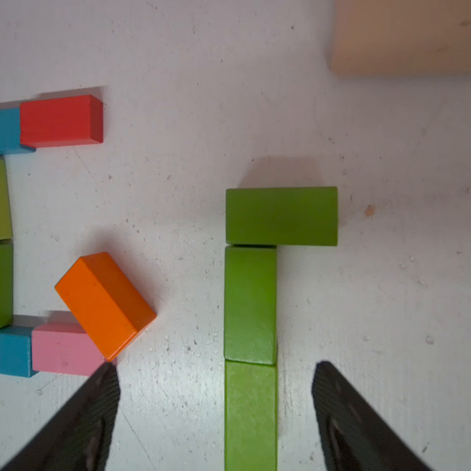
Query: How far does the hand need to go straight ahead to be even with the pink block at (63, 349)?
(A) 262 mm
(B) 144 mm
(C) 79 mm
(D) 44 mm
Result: (C) 79 mm
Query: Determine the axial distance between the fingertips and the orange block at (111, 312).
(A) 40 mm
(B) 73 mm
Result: (B) 73 mm
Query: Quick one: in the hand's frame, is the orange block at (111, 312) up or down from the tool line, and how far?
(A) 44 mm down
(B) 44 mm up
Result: (A) 44 mm down
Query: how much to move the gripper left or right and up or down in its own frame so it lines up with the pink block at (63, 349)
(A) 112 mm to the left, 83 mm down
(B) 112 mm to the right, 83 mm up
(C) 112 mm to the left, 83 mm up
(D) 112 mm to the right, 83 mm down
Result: (A) 112 mm to the left, 83 mm down
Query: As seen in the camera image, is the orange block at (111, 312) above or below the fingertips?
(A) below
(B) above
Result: (B) above
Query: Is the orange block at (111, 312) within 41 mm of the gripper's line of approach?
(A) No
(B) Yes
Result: (A) No
